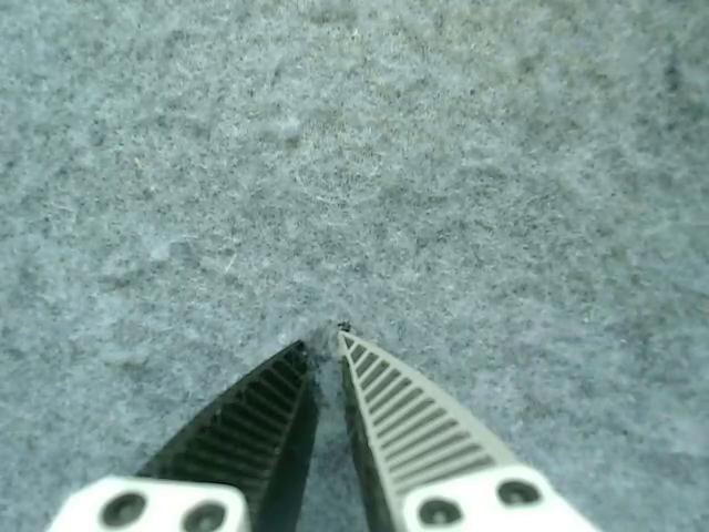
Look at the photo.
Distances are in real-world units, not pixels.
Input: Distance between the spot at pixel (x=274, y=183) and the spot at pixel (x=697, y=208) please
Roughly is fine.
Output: Approximately 11 cm.
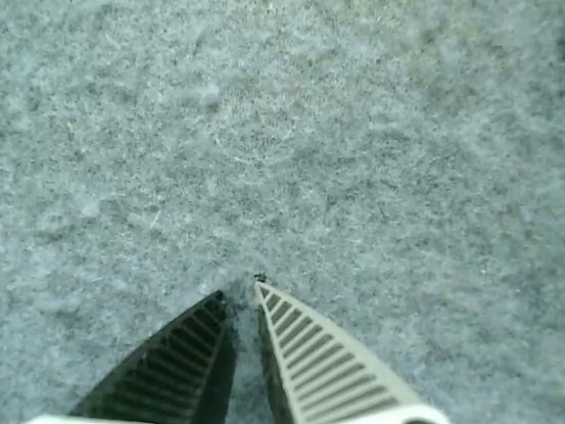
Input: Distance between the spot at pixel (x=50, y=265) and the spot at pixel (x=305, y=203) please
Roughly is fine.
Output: Approximately 8 cm.
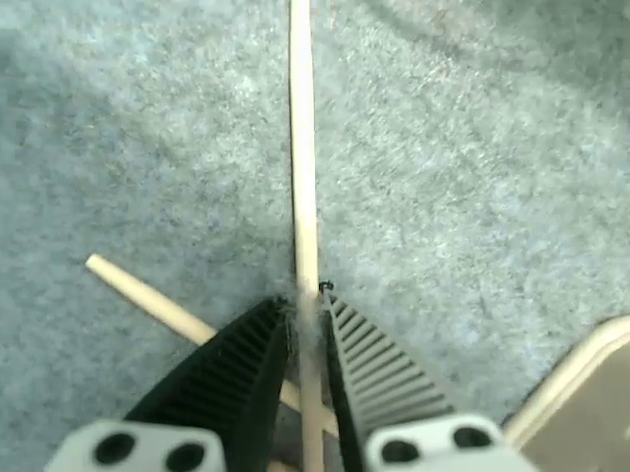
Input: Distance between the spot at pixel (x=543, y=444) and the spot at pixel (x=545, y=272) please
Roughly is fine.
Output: Approximately 5 cm.
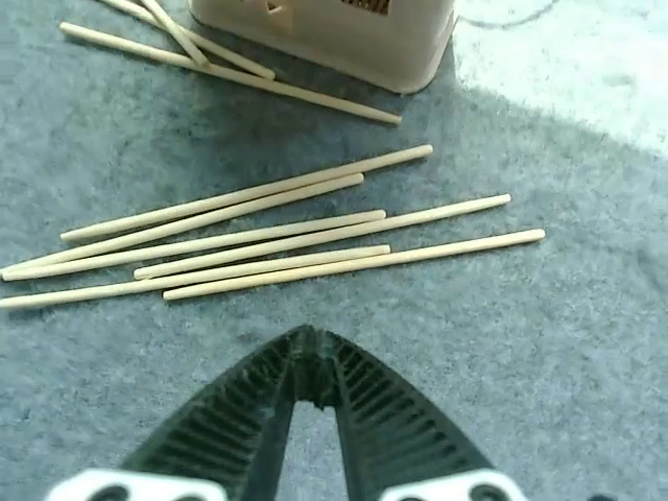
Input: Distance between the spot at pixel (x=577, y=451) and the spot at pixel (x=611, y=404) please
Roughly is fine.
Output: Approximately 3 cm.
